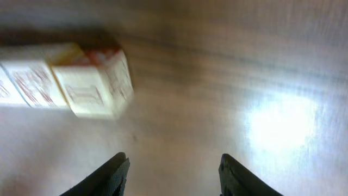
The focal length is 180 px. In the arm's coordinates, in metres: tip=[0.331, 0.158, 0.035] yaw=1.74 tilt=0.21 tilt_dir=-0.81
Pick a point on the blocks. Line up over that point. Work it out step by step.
Blocks: pixel (90, 92)
Going straight down, the gripper lands at: (183, 111)
Offset right in the picture ≈ -0.051 m
Offset up in the picture ≈ 0.029 m
Picture right, in the arm's axes = (cos(yaw), sin(yaw)) = (cos(1.74), sin(1.74)) = (-0.168, 0.986)
Picture up, in the arm's axes = (-sin(yaw), cos(yaw)) = (-0.986, -0.168)
Move = offset right × picture right + offset up × picture up = -0.051 × (-0.168, 0.986) + 0.029 × (-0.986, -0.168) = (-0.020, -0.055) m
Goal = tip + move = (0.331, 0.158) + (-0.020, -0.055) = (0.311, 0.103) m
Length of the move = √((-0.020)² + (-0.055)²) = 0.059 m
Already lined up (within 0.02 m)? 0.059 ≥ 0.02, so no
